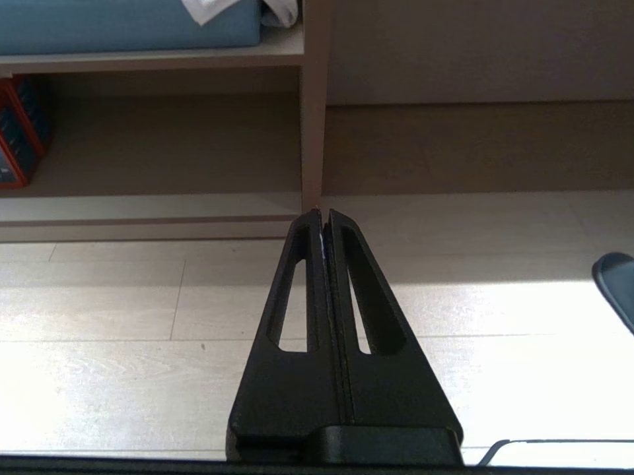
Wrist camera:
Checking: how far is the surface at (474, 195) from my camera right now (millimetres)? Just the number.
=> 1072
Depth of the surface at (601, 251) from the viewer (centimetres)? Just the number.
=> 97.0
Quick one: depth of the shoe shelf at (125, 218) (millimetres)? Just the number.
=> 899
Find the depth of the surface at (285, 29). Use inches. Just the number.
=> 27.5
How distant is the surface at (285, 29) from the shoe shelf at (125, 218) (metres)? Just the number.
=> 0.508
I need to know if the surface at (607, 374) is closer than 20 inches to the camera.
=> No.
